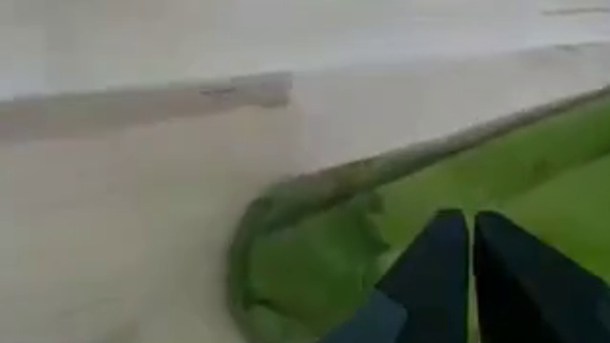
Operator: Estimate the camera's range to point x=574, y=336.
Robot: Depth: 6.1 centimeters.
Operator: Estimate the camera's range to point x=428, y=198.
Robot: Depth: 14.6 centimeters.
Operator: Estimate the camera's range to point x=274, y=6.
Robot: Depth: 22.1 centimeters.
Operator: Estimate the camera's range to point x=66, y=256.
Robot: Depth: 17.9 centimeters.
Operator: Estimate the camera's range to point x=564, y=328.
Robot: Depth: 6.2 centimeters.
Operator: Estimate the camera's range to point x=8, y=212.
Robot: Depth: 17.3 centimeters.
